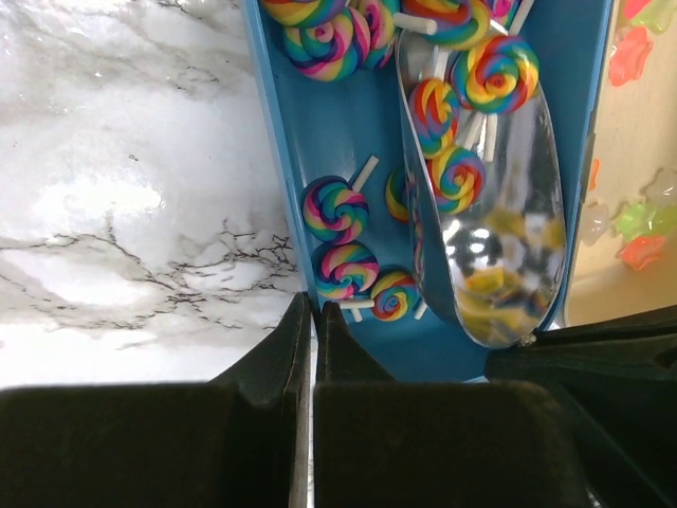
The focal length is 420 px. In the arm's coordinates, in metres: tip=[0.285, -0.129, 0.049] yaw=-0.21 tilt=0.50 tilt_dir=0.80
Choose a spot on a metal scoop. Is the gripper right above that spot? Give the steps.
Metal scoop: pixel (488, 259)
Where the gripper would land: (308, 278)
Gap right in the picture ≈ 0.065 m
Gap up in the picture ≈ 0.013 m
Picture right, in the arm's axes = (cos(yaw), sin(yaw)) = (cos(-0.21), sin(-0.21)) = (0.978, -0.208)
Picture up, in the arm's axes = (-sin(yaw), cos(yaw)) = (0.208, 0.978)
Move = gap right × picture right + gap up × picture up = 0.065 × (0.978, -0.208) + 0.013 × (0.208, 0.978) = (0.066, -0.001) m
Target = tip + move = (0.285, -0.129) + (0.066, -0.001) = (0.351, -0.130) m
Distance to move = √(0.066² + (-0.001)²) = 0.066 m
Lined up (within 0.02 m)? 0.066 ≥ 0.02, so no
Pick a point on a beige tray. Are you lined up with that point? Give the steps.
Beige tray: pixel (636, 126)
Where the gripper would land: (308, 278)
Gap right in the picture ≈ 0.154 m
Gap up in the picture ≈ 0.053 m
Picture right, in the arm's axes = (cos(yaw), sin(yaw)) = (cos(-0.21), sin(-0.21)) = (0.978, -0.208)
Picture up, in the arm's axes = (-sin(yaw), cos(yaw)) = (0.208, 0.978)
Move = gap right × picture right + gap up × picture up = 0.154 × (0.978, -0.208) + 0.053 × (0.208, 0.978) = (0.162, 0.020) m
Target = tip + move = (0.285, -0.129) + (0.162, 0.020) = (0.447, -0.109) m
Distance to move = √(0.162² + 0.020²) = 0.163 m
Lined up (within 0.02 m)? 0.163 ≥ 0.02, so no
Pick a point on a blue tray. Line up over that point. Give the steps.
Blue tray: pixel (325, 126)
Where the gripper would land: (308, 278)
Gap right in the picture ≈ 0.011 m
Gap up in the picture ≈ 0.059 m
Picture right, in the arm's axes = (cos(yaw), sin(yaw)) = (cos(-0.21), sin(-0.21)) = (0.978, -0.208)
Picture up, in the arm's axes = (-sin(yaw), cos(yaw)) = (0.208, 0.978)
Move = gap right × picture right + gap up × picture up = 0.011 × (0.978, -0.208) + 0.059 × (0.208, 0.978) = (0.023, 0.055) m
Target = tip + move = (0.285, -0.129) + (0.023, 0.055) = (0.308, -0.074) m
Distance to move = √(0.023² + 0.055²) = 0.060 m
Lined up before the move (within 0.02 m)? 0.060 ≥ 0.02, so no
